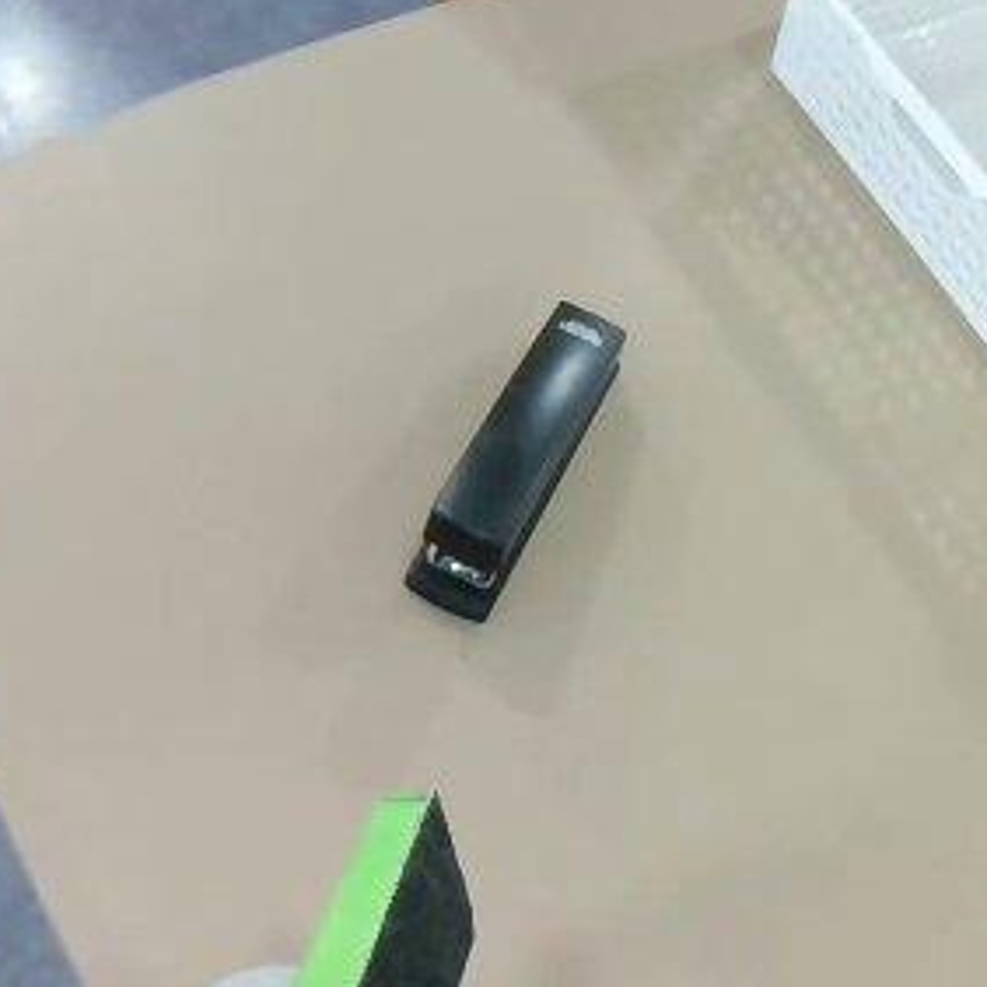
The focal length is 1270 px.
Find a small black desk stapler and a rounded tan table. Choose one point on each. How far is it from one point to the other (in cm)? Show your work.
Small black desk stapler: pixel (519, 463), depth ≈ 41.9 cm
Rounded tan table: pixel (152, 470), depth ≈ 44.0 cm
Gap in the image plane ≈ 14.1 cm
Depth gap = 44.0 - 41.9 = 2.1 cm
Total distance = sqrt(gap in the image plane^2 + depth gap^2) = sqrt(14.1^2 + 2.1^2) = 14.3 cm
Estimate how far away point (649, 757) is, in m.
0.439
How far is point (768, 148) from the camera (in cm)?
57.1
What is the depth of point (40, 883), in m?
0.369
